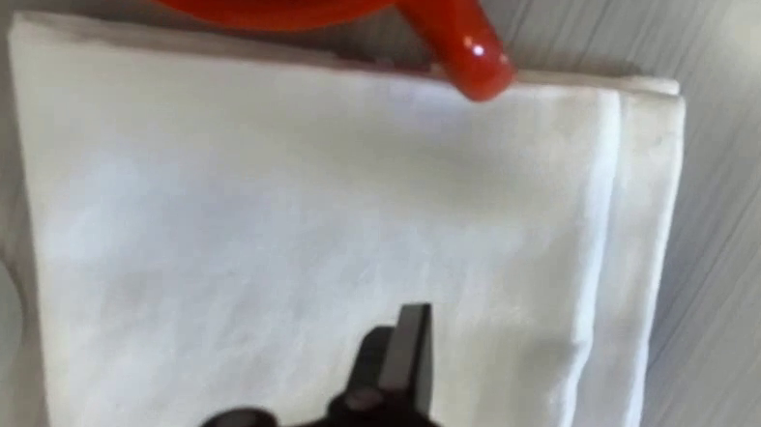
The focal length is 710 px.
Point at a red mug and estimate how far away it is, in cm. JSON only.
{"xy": [284, 4], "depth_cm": 13.1}
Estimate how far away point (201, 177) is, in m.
0.183
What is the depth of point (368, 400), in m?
0.114
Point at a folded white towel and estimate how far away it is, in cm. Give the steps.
Pixel: (304, 219)
Edges: (34, 263), (651, 328)
Size in the image = √((651 - 34)² + (328 - 263)²) = 620 px
Physical size ≈ 16.7 cm
Distance from the camera = focal length · physical size / size in the image = 710 · 16.7 / 620 = 19.1 cm
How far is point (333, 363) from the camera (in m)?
0.200
